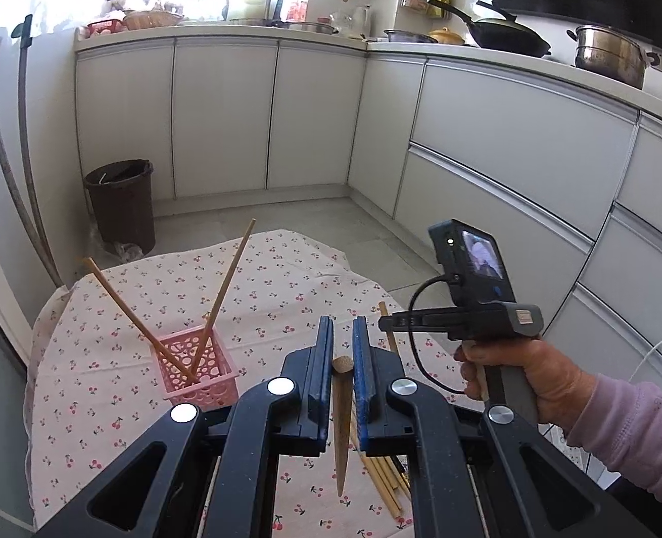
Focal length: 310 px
Can you tell how far the spot at pixel <222, 296> is from the camera?
roughly 11.8 inches
When you look at this photo, can you tell me which of the two, the spot at pixel <552, 156> or the spot at pixel <235, 96>, is positioned farther away from the camera that took it?
the spot at pixel <235, 96>
Estimate the distance that separates the spot at pixel <264, 143> and the spot at pixel <222, 296>.
roughly 41.4 inches
What is the depth value of the spot at pixel <427, 118>?
roughly 36.5 inches
Given 20 inches, is the spot at pixel <264, 143> nearer the camera than that? Return a boolean.
false
Which is at a greater distance from the camera, the spot at pixel <504, 166> or the spot at pixel <393, 253>?
the spot at pixel <393, 253>
